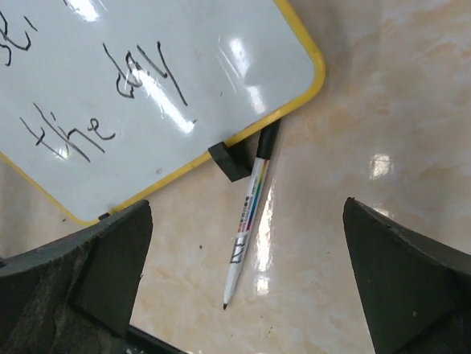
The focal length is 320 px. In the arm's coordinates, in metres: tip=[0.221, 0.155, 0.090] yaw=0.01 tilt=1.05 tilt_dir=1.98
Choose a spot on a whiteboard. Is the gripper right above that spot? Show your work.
Whiteboard: at (134, 67)
Going straight down, the gripper lands at: (315, 198)
Gap right in the picture ≈ -0.097 m
Gap up in the picture ≈ 0.086 m
Picture right, in the arm's axes = (cos(yaw), sin(yaw)) = (cos(0.01), sin(0.01)) = (1.000, 0.010)
Picture up, in the arm's axes = (-sin(yaw), cos(yaw)) = (-0.010, 1.000)
Move = gap right × picture right + gap up × picture up = -0.097 × (1.000, 0.010) + 0.086 × (-0.010, 1.000) = (-0.098, 0.085) m
Goal = tip + move = (0.221, 0.155) + (-0.098, 0.085) = (0.123, 0.240) m
Distance to move = √((-0.098)² + 0.085²) = 0.130 m
Lined up (within 0.02 m)? 0.130 ≥ 0.02, so no
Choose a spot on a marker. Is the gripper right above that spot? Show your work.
Marker: at (268, 133)
Going straight down, the gripper lands at: (315, 198)
Gap right in the picture ≈ -0.031 m
Gap up in the picture ≈ 0.045 m
Picture right, in the arm's axes = (cos(yaw), sin(yaw)) = (cos(0.01), sin(0.01)) = (1.000, 0.010)
Picture up, in the arm's axes = (-sin(yaw), cos(yaw)) = (-0.010, 1.000)
Move = gap right × picture right + gap up × picture up = -0.031 × (1.000, 0.010) + 0.045 × (-0.010, 1.000) = (-0.031, 0.045) m
Goal = tip + move = (0.221, 0.155) + (-0.031, 0.045) = (0.190, 0.200) m
Distance to move = √((-0.031)² + 0.045²) = 0.055 m
Lined up (within 0.02 m)? 0.055 ≥ 0.02, so no
